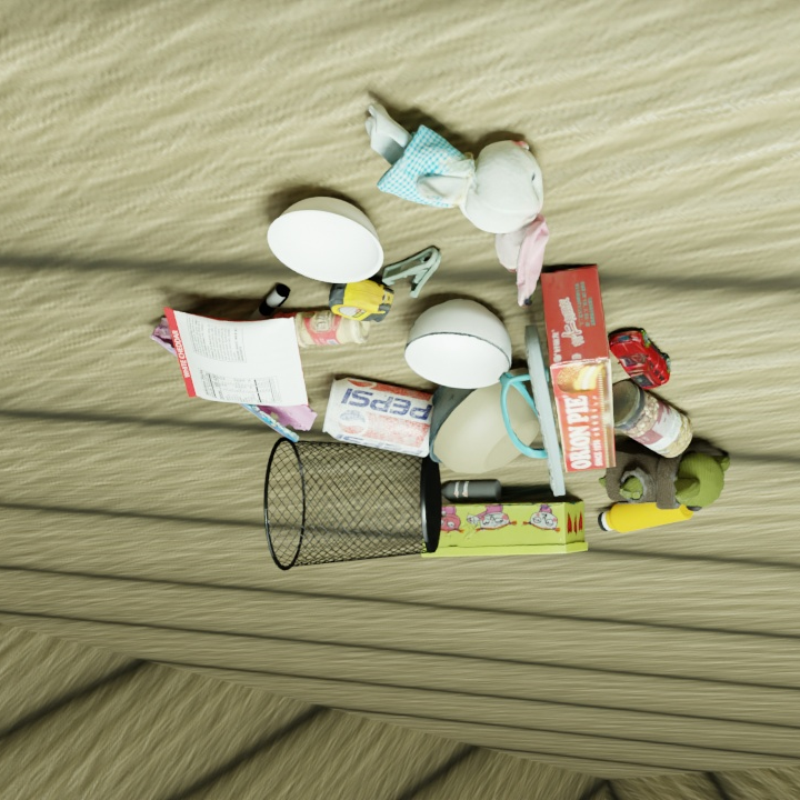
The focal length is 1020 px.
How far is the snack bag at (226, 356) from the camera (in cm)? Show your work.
Endpoints: (165, 308), (307, 401)
True size ~ 18.8 cm
Size in the image = sqrt((307 - 165)**2 + (401 - 308)**2) = 170 px
Distance = focal length * true size / size in the image = 1020 * 18.8 / 170 = 112.8 cm
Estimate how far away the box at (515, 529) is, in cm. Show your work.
Endpoints: (423, 554), (585, 550)
True size ~ 23.6 cm
Size in the image = sqrt((585 - 423)**2 + (554 - 550)**2) = 162 px
Distance = focal length * true size / size in the image = 1020 * 23.6 / 162 = 148.6 cm
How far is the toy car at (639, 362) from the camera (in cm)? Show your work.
Endpoints: (618, 328), (662, 385)
True size ~ 7.8 cm
Size in the image = sqrt((662 - 618)**2 + (385 - 328)**2) = 72 px
Distance = focal length * true size / size in the image = 1020 * 7.8 / 72 = 110.5 cm
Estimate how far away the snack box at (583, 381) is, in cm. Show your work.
Endpoints: (568, 266), (592, 470)
True size ~ 21.6 cm
Size in the image = sqrt((592 - 568)**2 + (470 - 266)**2) = 205 px
Distance = focal length * true size / size in the image = 1020 * 21.6 / 205 = 107.5 cm
